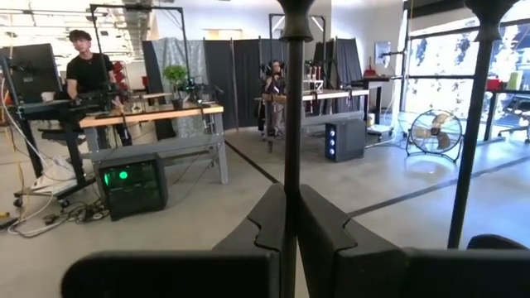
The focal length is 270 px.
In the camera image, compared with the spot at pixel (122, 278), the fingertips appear higher.
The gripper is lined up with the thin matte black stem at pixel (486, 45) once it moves 9.6 cm to the right and 6.0 cm up.
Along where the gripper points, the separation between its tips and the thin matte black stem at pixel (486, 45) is 4.2 cm.
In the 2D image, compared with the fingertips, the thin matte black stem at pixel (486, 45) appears higher.
